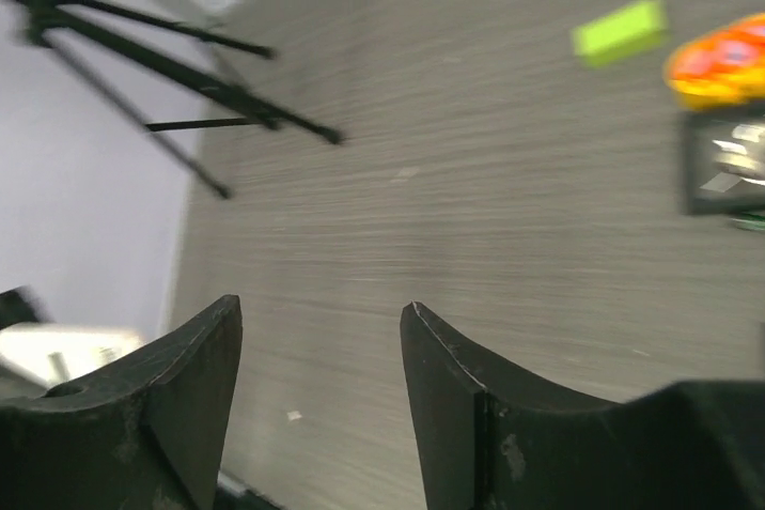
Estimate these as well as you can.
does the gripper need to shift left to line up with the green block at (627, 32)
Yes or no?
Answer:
No
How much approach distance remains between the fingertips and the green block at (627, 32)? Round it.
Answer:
Around 26cm forward.
